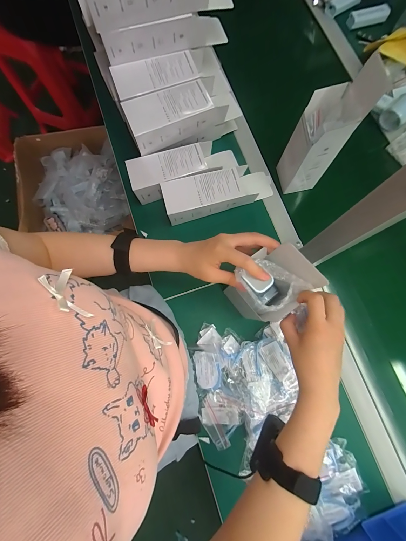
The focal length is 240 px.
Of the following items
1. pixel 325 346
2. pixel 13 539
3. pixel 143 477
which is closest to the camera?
pixel 13 539

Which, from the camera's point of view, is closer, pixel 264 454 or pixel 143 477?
pixel 143 477

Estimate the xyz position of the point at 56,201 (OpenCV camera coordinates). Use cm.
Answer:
(-69.3, -32.5, 114.6)

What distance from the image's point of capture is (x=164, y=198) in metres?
0.50

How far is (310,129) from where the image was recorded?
43.5 centimetres

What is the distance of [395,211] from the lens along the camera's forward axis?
24.8cm

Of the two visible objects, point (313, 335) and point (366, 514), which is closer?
point (313, 335)

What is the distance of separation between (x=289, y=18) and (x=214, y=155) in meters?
0.69

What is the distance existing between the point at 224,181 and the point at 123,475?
478mm

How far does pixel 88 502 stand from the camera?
142 millimetres

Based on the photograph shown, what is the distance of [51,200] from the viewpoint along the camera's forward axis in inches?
44.74

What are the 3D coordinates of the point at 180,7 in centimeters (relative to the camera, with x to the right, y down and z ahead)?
(-3.7, -44.2, 40.7)

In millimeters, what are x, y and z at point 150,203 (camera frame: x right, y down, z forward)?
(-122, -158, 565)

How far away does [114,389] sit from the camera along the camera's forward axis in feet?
0.61

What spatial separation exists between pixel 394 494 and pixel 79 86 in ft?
6.42

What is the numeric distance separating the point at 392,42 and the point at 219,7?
46.1cm

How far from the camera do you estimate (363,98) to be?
0.36 metres

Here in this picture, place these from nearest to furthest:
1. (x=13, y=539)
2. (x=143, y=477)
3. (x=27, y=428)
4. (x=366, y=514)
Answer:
(x=13, y=539) < (x=27, y=428) < (x=143, y=477) < (x=366, y=514)

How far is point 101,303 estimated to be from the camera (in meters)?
0.21

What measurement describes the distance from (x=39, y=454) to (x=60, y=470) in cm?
1.7

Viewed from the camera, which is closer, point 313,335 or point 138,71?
point 313,335

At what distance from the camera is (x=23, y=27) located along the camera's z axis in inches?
40.98

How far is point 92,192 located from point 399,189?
116.3cm
